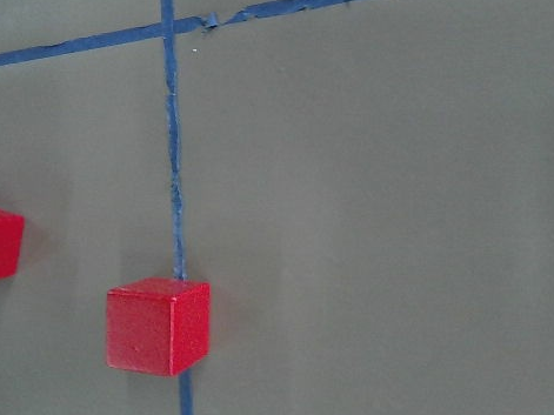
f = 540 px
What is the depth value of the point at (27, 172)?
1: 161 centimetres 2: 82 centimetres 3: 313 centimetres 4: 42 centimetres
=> 4
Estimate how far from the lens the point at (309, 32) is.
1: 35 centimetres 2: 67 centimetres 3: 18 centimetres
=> 1
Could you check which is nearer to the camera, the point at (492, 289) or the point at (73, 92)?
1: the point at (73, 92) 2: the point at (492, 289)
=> 2
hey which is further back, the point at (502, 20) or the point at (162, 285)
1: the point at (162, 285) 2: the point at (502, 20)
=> 1
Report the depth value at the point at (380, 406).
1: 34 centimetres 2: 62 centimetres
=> 1
